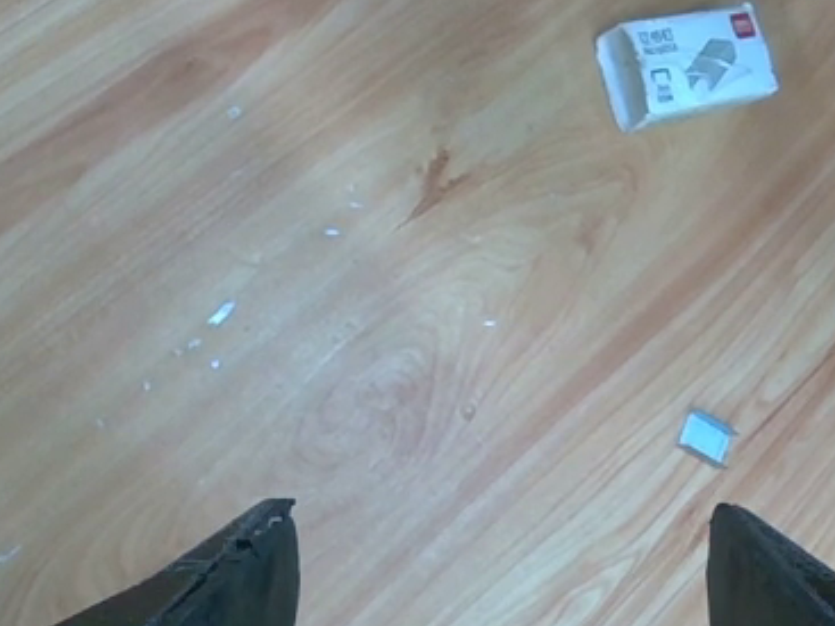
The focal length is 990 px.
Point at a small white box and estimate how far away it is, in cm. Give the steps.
Position in the image: (681, 64)
Endpoints: (605, 83), (764, 42)
Size in pixels = √((764 - 605)² + (83 - 42)²) = 164 px
Real size ≈ 5.5 cm
Depth = focal length × real size / size in pixels = 990 × 5.5 / 164 = 33.2 cm
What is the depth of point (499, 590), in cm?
29.4
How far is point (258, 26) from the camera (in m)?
0.265
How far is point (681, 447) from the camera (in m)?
0.325
